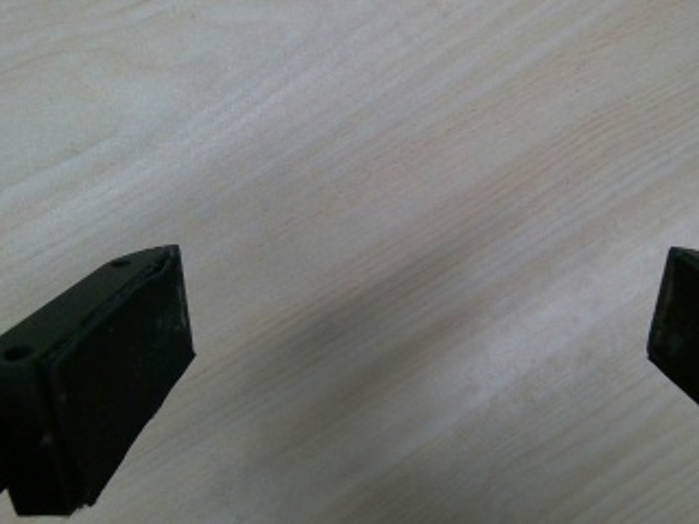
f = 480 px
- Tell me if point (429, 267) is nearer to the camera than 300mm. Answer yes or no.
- yes
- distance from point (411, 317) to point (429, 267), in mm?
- roughly 16mm
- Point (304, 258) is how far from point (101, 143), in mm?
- roughly 67mm
